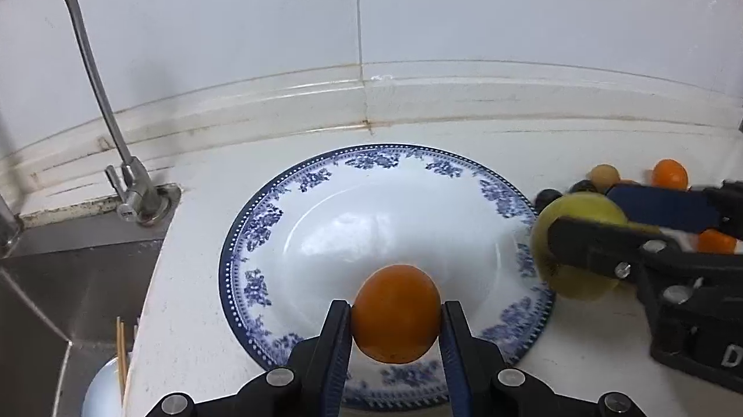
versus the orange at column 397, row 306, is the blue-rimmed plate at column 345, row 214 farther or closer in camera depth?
farther

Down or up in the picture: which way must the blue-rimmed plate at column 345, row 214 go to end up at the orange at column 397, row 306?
down

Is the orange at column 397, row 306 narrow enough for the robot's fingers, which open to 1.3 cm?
nope

